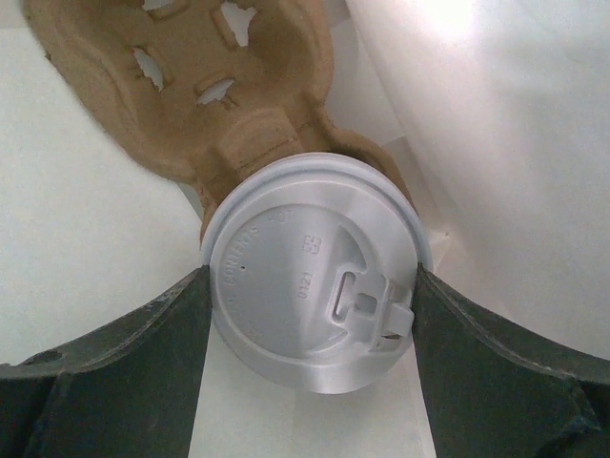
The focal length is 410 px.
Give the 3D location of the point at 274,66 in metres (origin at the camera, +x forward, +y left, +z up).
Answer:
(0.193, 0.014, 0.076)

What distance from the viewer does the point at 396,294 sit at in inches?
5.63

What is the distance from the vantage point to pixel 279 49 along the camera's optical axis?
18.7 cm

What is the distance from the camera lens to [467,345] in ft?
0.30

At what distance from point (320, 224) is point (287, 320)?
39 mm

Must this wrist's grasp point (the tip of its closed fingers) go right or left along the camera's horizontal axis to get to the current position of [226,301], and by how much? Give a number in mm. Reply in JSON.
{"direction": "left", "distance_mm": 31}

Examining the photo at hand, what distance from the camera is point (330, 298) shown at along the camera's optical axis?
147mm

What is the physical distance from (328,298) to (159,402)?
6.9 centimetres

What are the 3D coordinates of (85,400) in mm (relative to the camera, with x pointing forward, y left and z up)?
(65, 34, -27)

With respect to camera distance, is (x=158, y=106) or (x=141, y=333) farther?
(x=158, y=106)

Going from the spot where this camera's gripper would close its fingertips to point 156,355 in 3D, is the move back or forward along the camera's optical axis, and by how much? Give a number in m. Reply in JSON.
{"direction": "back", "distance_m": 0.057}

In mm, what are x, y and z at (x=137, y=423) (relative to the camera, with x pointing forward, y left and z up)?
(83, 34, -39)

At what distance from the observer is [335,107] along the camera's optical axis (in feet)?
0.70

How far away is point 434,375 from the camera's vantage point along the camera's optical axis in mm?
116

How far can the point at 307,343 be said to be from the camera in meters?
0.15

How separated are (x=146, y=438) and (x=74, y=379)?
3.4cm

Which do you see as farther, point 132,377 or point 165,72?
point 165,72

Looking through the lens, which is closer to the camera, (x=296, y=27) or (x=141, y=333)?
(x=141, y=333)

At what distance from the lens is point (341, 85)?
0.685 feet

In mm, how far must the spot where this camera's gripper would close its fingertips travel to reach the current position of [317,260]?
9

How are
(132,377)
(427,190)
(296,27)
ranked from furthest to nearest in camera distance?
1. (427,190)
2. (296,27)
3. (132,377)

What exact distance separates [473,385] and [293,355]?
8.1 cm

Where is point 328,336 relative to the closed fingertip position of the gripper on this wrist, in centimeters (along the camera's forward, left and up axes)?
(0.3, -0.6, -2.3)

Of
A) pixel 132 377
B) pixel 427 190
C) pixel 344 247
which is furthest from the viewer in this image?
pixel 427 190

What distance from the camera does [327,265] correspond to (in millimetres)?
143

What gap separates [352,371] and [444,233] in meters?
0.13

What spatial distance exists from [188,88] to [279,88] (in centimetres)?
4.6
